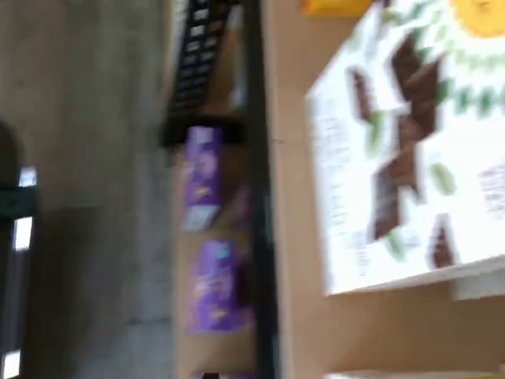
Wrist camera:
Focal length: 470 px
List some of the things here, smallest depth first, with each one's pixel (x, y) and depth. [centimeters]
white printed box: [406, 121], 21.8 cm
purple box: [215, 305], 74.5 cm
purple box: [203, 200], 78.9 cm

